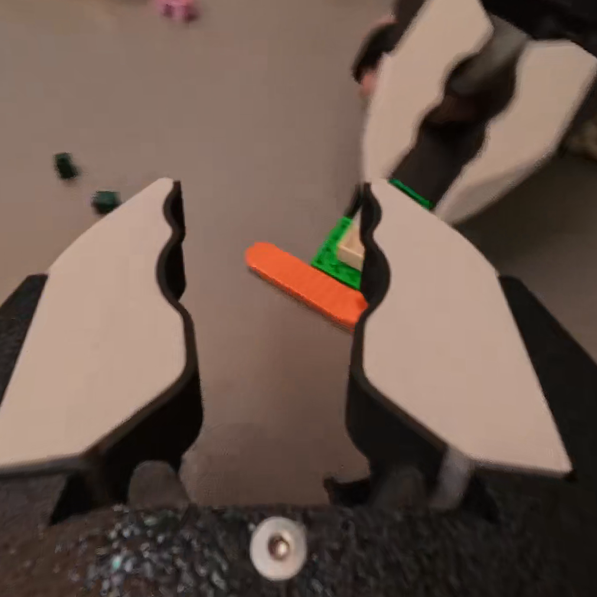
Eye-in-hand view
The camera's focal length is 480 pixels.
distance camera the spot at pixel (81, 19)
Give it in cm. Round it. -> The range from the camera to the spot at pixel (81, 19) is 30 cm.
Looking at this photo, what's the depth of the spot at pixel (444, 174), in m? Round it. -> The spot at pixel (444, 174) lies at roughly 0.24 m from the camera.
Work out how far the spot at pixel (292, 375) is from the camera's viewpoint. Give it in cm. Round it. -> The camera sees the spot at pixel (292, 375) at a depth of 19 cm.
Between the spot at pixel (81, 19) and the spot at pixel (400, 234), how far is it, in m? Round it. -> The segment joining the spot at pixel (400, 234) and the spot at pixel (81, 19) has a length of 0.32 m.
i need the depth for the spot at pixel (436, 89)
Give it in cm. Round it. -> The camera is separated from the spot at pixel (436, 89) by 17 cm.
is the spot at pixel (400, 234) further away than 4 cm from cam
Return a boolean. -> True
